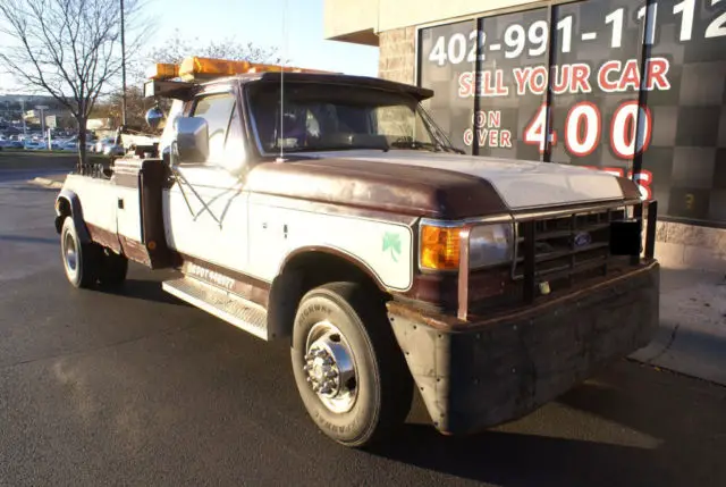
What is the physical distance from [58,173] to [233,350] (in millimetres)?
25126

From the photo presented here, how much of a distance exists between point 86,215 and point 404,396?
4502mm

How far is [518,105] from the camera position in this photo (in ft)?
29.3

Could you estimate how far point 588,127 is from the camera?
26.7ft

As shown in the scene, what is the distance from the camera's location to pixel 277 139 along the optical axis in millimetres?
4016

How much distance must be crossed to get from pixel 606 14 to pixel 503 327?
6.54 m

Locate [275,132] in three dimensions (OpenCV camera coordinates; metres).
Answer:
(-0.58, -0.74, 4.04)

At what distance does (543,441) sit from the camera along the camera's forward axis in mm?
3420

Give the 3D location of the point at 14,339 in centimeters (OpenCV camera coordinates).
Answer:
(-286, 79, 499)

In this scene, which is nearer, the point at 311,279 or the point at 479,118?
the point at 311,279

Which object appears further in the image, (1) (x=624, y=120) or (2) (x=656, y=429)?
(1) (x=624, y=120)

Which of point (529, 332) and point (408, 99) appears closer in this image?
point (529, 332)

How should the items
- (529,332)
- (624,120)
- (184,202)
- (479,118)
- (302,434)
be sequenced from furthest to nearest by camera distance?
(479,118), (624,120), (184,202), (302,434), (529,332)

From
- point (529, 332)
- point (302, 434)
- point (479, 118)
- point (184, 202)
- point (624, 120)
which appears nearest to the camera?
point (529, 332)

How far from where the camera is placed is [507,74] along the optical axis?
9.01 meters

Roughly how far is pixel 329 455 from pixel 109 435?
49.8 inches

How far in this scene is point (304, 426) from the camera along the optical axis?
3578 millimetres

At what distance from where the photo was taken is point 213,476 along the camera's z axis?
120 inches

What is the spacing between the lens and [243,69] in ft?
18.2

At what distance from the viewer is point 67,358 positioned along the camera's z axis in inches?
181

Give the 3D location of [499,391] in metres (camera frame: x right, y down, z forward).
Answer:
(0.61, 0.65, 2.70)

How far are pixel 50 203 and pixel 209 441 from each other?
43.9 ft

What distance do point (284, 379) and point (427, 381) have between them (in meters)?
1.77
